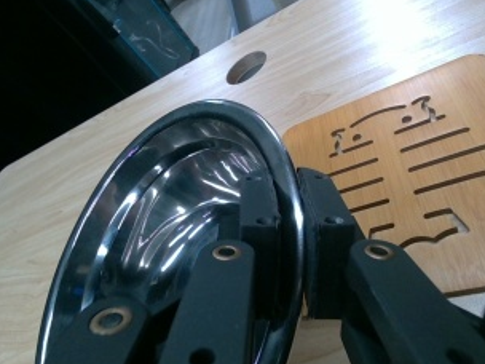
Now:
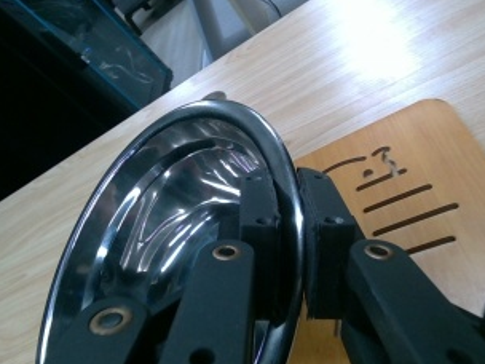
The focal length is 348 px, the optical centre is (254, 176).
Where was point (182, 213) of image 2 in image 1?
moved
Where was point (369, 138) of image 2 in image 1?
[409, 88]
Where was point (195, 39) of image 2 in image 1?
[223, 19]
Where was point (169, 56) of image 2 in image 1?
[197, 35]
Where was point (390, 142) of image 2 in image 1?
[430, 92]
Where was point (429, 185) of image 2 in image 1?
[467, 128]
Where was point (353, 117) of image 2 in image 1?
[394, 71]
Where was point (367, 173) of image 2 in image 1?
[406, 119]
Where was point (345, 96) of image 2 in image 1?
[387, 54]
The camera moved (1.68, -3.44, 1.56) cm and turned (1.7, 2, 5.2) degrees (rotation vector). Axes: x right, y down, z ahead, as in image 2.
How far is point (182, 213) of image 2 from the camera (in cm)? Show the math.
In image 1: it moved, so can't triangulate
Depth by eye ≈ 18.9 cm
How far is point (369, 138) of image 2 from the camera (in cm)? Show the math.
In image 1: (409, 88)
Lens distortion: small
Without the rotation = (409, 88) rotated by (-1.7, -2, -5.2) degrees = (386, 87)
Parallax in y = 87 - 138 = -51 px
Pixels from centre = 87 - 176 = -89 px
Depth = (focal length * move down - pixels from centre * move ahead) / parallax = (348 * (-3.44) - (-89) * 1.56) / (-51) = (-1197.12 - (-138.84)) / (-51) = -1058.28 / (-51) = 20.8 cm
